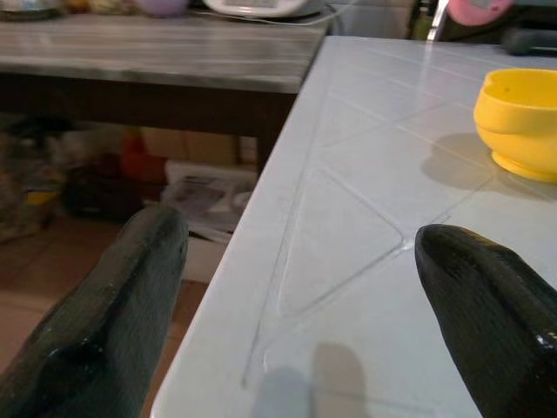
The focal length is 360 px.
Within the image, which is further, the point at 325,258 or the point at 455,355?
the point at 325,258

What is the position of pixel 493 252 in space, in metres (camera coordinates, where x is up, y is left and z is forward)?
(-0.010, -0.046, 0.077)

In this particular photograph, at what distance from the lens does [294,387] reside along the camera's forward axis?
12.2 centimetres

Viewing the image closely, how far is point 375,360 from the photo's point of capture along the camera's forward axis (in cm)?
13.2

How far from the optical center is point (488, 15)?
23.77 inches

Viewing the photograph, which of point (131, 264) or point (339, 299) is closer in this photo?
point (131, 264)

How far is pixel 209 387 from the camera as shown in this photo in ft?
0.401

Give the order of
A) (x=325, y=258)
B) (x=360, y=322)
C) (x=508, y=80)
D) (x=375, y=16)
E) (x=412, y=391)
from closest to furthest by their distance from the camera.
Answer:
(x=412, y=391)
(x=360, y=322)
(x=325, y=258)
(x=508, y=80)
(x=375, y=16)

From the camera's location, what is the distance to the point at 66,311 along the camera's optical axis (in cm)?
6.0

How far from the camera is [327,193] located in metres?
0.225

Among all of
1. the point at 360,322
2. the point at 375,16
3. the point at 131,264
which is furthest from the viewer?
the point at 375,16

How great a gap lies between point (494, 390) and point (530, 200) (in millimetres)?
198

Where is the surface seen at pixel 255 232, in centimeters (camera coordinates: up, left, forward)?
(-1.3, 1.4, 19.3)

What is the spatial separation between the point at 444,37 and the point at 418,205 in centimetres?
62.5

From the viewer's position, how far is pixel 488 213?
212 mm

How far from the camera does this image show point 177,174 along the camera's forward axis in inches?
45.15

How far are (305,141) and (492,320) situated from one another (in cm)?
23.5

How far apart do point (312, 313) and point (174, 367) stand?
58mm

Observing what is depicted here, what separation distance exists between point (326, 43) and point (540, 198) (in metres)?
0.515

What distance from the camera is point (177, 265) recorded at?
9.2cm

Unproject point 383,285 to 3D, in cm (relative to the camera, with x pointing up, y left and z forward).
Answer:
(-3.5, -4.7, 16.3)

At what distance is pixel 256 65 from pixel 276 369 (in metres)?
0.437

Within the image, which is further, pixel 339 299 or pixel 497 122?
pixel 497 122
